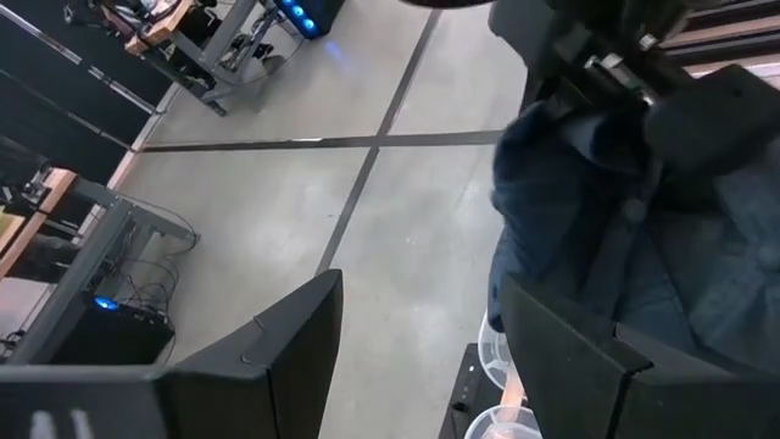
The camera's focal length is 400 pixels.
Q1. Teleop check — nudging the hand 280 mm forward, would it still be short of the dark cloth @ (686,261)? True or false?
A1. False

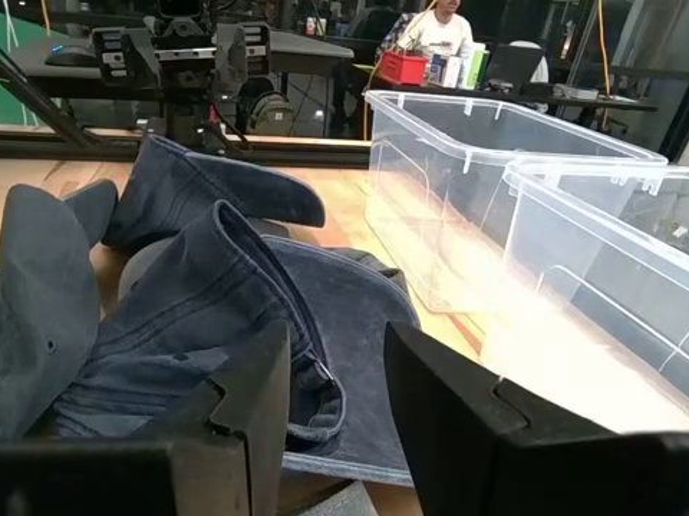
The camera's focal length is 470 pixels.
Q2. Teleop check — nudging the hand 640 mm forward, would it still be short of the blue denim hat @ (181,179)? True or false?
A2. False

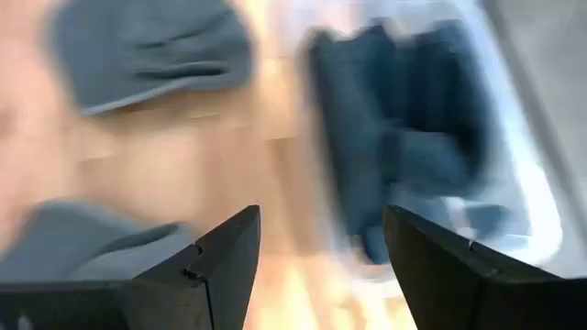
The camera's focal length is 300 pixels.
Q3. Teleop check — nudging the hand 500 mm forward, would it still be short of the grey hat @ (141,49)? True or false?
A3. False

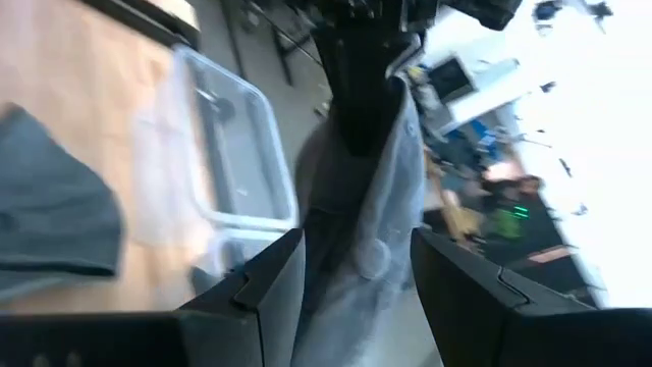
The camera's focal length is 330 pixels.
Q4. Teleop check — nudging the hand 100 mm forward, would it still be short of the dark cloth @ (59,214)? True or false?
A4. True

